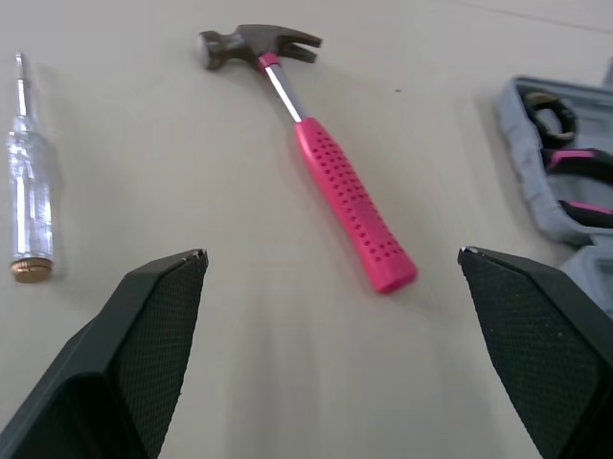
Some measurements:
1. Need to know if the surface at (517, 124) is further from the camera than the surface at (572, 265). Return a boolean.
True
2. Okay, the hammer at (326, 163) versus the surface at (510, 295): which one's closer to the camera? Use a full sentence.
Of the hammer at (326, 163) and the surface at (510, 295), the shallower in depth is the surface at (510, 295).
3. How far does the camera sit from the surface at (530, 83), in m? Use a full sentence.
The camera sees the surface at (530, 83) at a depth of 0.245 m.
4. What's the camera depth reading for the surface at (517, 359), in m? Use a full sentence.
Relative to the camera, the surface at (517, 359) sits at a depth of 0.076 m.
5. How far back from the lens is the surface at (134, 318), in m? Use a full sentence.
The surface at (134, 318) is at a depth of 0.062 m.
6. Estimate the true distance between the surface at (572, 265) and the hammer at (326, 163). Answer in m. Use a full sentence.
The distance of the surface at (572, 265) from the hammer at (326, 163) is about 0.134 m.
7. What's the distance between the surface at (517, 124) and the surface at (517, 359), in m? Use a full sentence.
Taking depth into account, the surface at (517, 124) and the surface at (517, 359) are 0.205 m apart.
